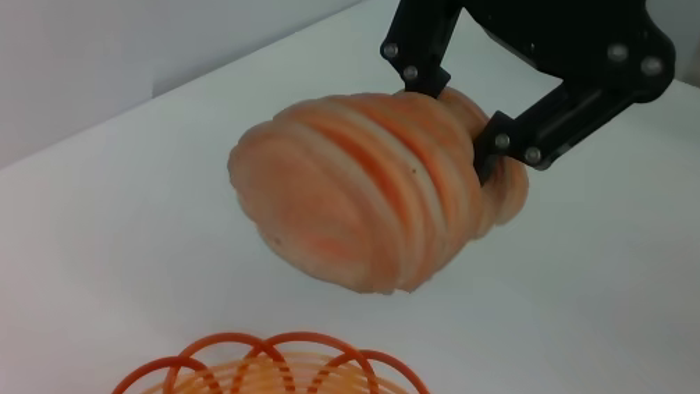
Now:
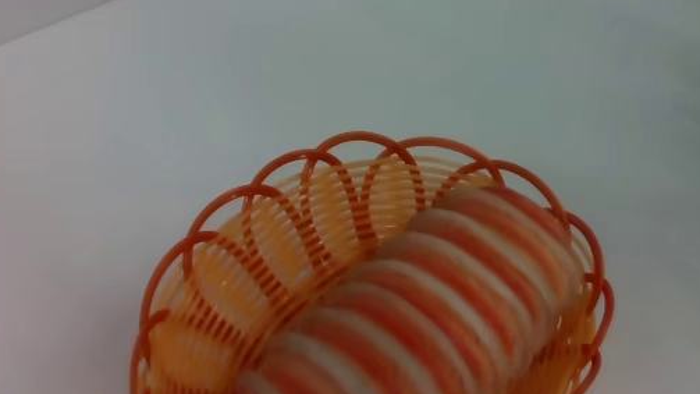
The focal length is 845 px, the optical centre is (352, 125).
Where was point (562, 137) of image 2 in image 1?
[440, 303]
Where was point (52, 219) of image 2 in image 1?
out of view
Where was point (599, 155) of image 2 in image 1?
[475, 320]
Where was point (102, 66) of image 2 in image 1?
out of view
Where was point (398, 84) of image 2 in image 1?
[278, 257]
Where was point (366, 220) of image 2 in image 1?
out of view
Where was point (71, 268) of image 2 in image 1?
out of view
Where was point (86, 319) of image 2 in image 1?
out of view
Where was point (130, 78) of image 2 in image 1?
out of view
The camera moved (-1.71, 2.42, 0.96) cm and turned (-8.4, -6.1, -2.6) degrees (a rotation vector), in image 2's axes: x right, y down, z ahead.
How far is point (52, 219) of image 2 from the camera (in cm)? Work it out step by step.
Same point in image 1: out of view, so can't triangulate
Estimated depth ≈ 33.9 cm
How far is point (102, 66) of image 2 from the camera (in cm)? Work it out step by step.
Same point in image 1: out of view, so can't triangulate
Estimated depth ≈ 42.1 cm
